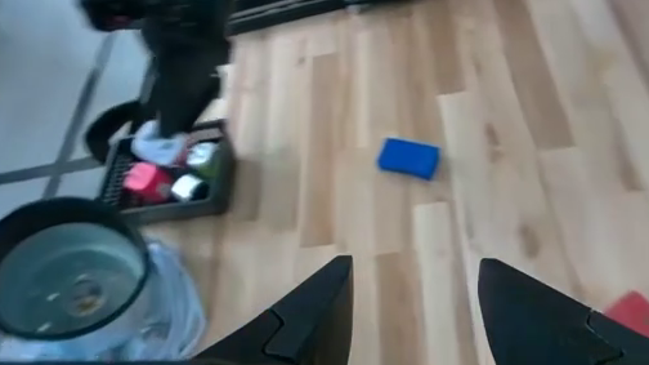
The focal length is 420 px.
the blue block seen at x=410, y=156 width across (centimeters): 4
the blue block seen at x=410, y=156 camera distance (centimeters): 45
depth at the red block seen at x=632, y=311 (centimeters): 33
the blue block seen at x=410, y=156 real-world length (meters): 0.06
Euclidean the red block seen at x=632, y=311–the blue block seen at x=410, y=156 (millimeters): 251
